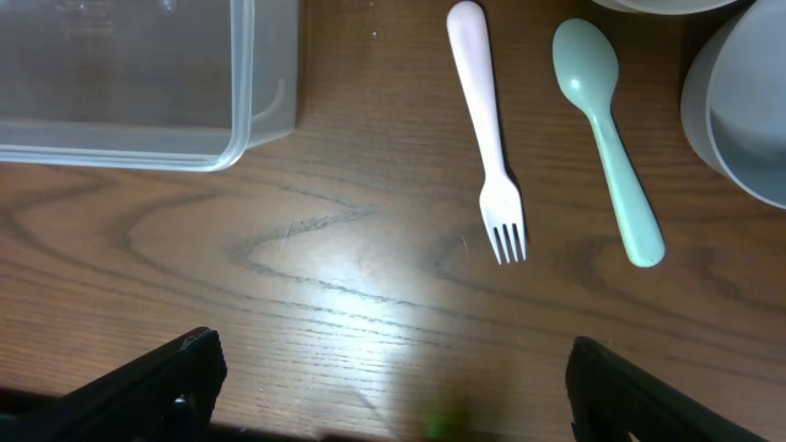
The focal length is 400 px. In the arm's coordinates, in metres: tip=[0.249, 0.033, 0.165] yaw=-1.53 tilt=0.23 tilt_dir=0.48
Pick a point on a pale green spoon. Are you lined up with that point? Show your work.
Pale green spoon: pixel (585, 57)
Spot straight below the gripper: (416, 213)
Error right in the image ≈ 0.095 m
Error up in the image ≈ 0.095 m
Image right, in the arm's axes = (cos(yaw), sin(yaw)) = (cos(-1.53), sin(-1.53)) = (0.041, -0.999)
Image up, in the arm's axes = (-sin(yaw), cos(yaw)) = (0.999, 0.041)
Move = error right * image right + error up * image up = 0.095 * (0.041, -0.999) + 0.095 * (0.999, 0.041) = (0.099, -0.091) m
New position = tip + move = (0.249, 0.033) + (0.099, -0.091) = (0.348, -0.058) m
Length of the move = sqrt(0.099^2 + (-0.091)^2) = 0.134 m
Lined up (within 0.02 m)? 0.134 >= 0.02, so no
